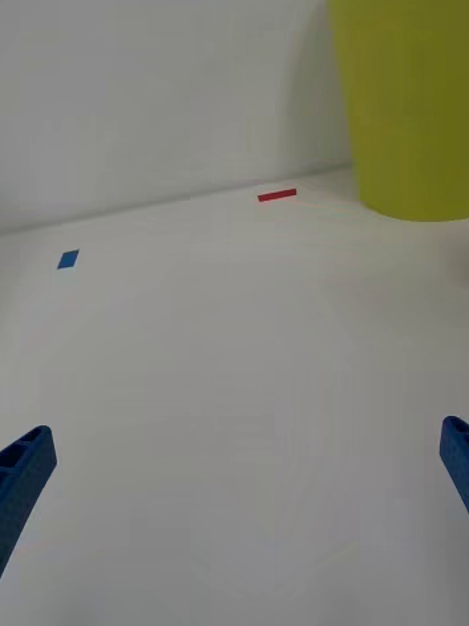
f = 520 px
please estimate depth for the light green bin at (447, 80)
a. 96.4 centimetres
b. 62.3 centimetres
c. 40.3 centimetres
c
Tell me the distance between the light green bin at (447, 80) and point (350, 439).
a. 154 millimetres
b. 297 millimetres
b
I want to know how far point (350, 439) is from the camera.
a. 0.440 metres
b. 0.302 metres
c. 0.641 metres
b
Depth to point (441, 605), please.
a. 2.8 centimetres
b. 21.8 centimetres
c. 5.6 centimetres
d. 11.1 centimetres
b
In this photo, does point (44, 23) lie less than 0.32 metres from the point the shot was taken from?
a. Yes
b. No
b
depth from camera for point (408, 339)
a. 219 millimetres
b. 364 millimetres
b
